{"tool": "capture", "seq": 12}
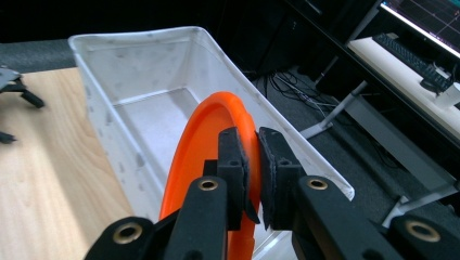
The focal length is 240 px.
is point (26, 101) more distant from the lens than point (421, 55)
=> No.
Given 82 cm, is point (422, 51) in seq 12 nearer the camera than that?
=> No.
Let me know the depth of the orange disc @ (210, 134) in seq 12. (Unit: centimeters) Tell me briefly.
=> About 21 cm.
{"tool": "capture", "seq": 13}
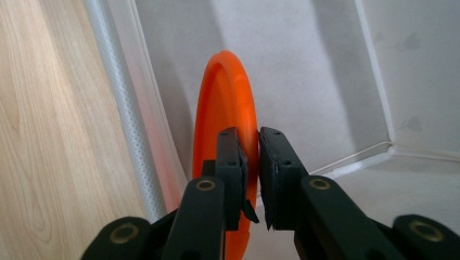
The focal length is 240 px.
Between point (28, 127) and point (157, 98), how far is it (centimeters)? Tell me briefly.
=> Best guess: 13 cm.
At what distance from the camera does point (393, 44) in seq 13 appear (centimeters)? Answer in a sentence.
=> The camera is 28 cm from point (393, 44) in seq 13.
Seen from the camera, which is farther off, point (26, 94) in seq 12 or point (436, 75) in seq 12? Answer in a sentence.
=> Point (436, 75) in seq 12 is further away.
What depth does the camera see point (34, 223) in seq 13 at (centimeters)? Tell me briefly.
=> 25 cm or so.
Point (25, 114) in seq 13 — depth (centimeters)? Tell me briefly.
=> About 24 cm from the camera.
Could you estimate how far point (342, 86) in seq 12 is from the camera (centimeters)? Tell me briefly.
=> Roughly 213 cm.
